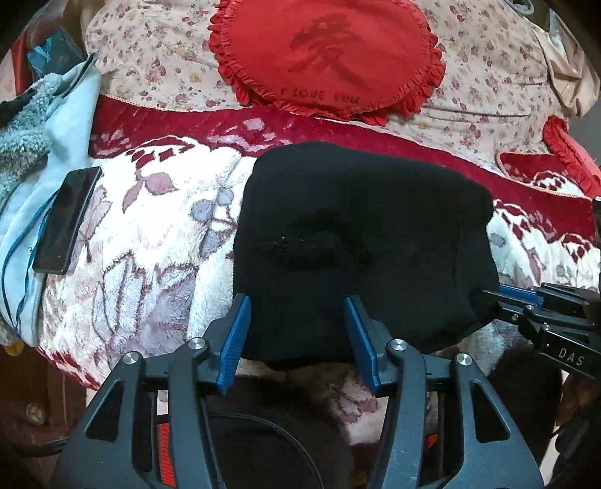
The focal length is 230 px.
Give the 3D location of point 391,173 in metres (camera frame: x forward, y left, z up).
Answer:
(0.142, -0.064, 0.049)

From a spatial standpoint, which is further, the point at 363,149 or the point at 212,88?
the point at 212,88

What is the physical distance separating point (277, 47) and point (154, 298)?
0.377m

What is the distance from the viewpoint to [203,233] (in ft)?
0.587

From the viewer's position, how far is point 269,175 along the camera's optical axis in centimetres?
14.7

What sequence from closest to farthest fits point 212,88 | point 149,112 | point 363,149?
point 363,149 → point 149,112 → point 212,88

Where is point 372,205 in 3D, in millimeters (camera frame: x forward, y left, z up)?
(139, -48, 26)

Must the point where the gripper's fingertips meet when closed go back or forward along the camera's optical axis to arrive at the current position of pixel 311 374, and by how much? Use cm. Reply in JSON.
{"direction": "forward", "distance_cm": 2.0}

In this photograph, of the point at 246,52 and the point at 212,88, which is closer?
the point at 246,52

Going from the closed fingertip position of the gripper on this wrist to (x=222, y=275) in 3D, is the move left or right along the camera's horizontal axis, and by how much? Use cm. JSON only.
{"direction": "left", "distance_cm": 5.7}

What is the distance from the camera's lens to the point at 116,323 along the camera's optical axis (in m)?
0.146

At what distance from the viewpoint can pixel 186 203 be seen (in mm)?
185

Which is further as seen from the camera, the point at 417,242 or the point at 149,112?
the point at 149,112

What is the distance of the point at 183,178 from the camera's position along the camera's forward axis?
213mm

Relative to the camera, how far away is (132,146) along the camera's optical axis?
263 mm

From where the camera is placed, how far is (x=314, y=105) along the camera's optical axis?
0.348 meters

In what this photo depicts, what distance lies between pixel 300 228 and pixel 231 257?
0.070m

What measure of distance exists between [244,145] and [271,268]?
168mm

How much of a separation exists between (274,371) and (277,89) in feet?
1.308

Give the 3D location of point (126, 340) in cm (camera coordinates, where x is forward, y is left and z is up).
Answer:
(14.3, 14.4, -7.9)

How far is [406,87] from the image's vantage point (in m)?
0.304

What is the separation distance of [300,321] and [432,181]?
134 mm

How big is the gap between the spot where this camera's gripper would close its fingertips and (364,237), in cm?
5.8

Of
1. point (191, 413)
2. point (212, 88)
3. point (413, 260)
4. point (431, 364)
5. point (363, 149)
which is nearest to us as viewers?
point (191, 413)

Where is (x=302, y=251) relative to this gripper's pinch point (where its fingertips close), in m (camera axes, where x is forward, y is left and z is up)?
(0.000, -0.003, 0.032)

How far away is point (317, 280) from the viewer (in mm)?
128

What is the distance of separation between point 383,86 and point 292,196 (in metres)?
0.331
